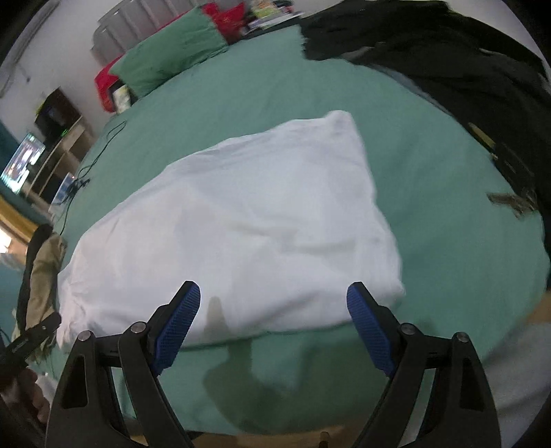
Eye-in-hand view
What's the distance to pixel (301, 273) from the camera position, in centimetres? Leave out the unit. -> 12.7
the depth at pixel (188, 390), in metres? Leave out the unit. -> 0.129
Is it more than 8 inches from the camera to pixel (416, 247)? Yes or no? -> No
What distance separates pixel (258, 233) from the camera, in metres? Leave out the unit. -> 0.145
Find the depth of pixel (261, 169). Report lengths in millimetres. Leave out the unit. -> 180
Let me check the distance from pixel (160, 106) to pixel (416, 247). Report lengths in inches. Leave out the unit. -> 29.5
